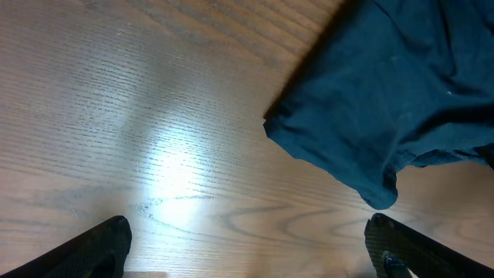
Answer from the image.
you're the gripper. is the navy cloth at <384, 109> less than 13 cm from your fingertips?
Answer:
No.
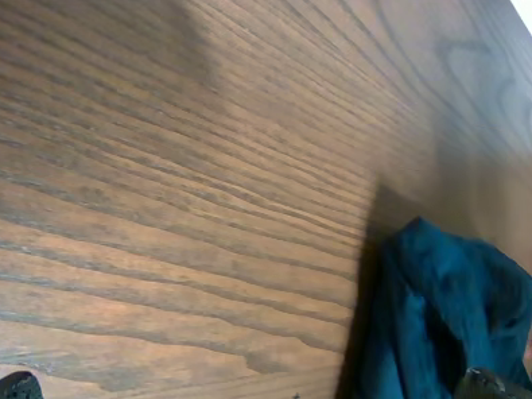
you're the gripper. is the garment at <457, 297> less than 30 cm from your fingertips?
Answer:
Yes.
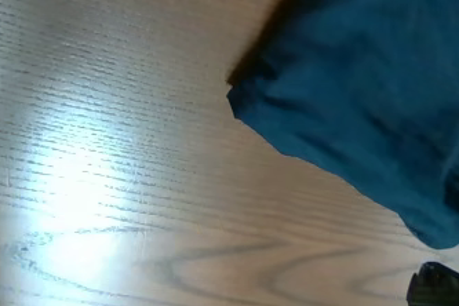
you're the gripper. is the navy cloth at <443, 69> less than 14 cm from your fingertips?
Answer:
No.
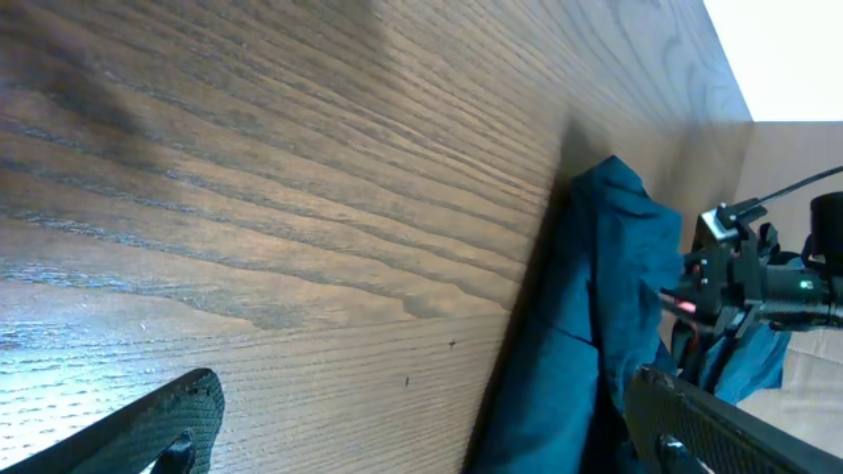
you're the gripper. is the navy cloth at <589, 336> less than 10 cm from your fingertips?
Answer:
No.
